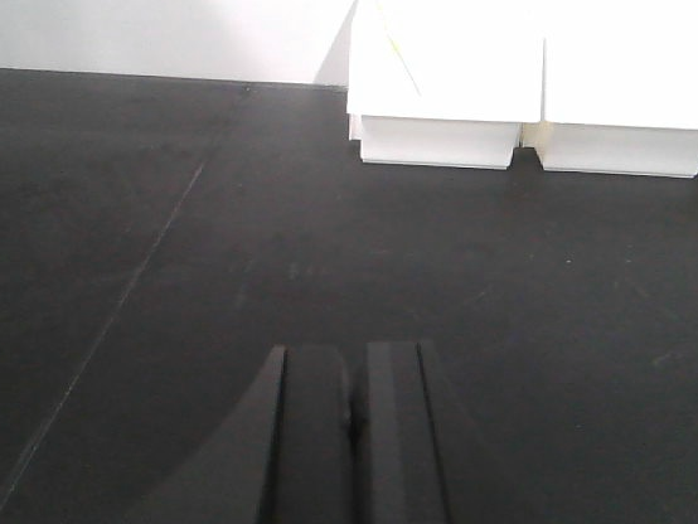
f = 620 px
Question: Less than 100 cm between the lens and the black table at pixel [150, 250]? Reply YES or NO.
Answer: YES

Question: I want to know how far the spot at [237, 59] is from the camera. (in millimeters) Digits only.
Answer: 704

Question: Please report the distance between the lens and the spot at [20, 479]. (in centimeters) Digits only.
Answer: 27.1

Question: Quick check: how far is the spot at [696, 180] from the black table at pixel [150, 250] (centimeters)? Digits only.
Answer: 43.5

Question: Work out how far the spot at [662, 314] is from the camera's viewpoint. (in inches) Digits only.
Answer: 14.9

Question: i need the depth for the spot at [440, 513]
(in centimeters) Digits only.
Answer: 7.3

